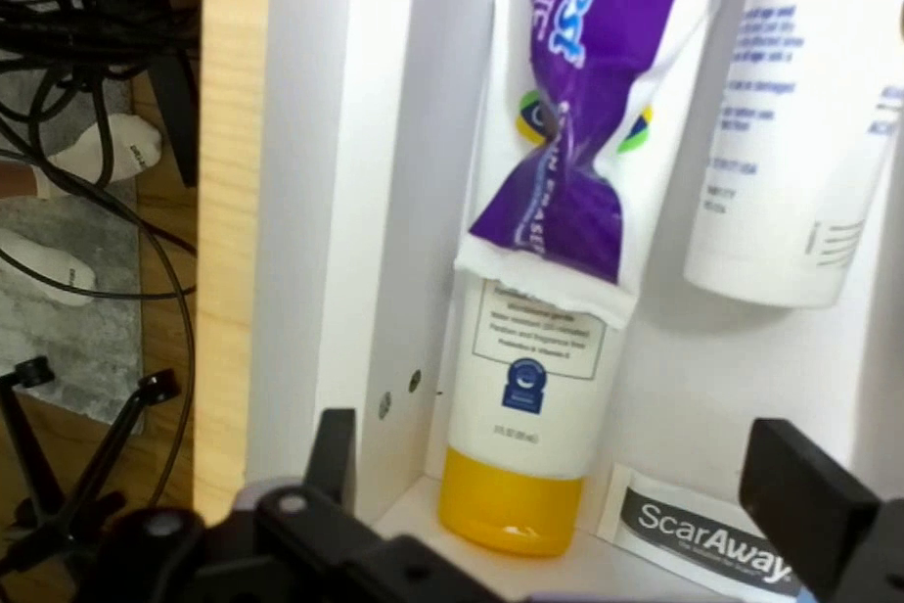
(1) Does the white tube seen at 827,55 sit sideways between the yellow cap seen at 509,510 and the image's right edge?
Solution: Yes.
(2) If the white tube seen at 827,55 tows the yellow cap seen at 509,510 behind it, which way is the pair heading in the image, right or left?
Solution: Right.
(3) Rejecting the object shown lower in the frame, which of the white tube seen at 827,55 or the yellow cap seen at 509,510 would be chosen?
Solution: The white tube.
